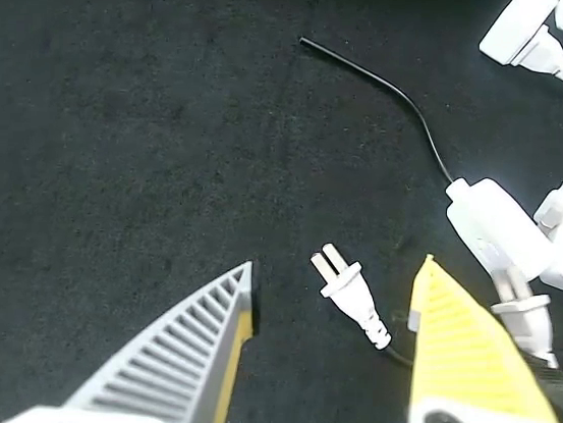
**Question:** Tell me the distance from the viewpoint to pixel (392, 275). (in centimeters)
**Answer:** 23 cm

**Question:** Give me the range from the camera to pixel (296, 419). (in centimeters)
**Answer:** 21 cm

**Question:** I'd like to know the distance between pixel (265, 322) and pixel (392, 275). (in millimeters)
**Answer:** 67 mm

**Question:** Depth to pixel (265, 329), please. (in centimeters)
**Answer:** 22 cm

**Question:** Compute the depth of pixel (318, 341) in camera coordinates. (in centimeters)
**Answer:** 22 cm

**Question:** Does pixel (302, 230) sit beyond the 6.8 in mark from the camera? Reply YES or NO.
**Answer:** YES

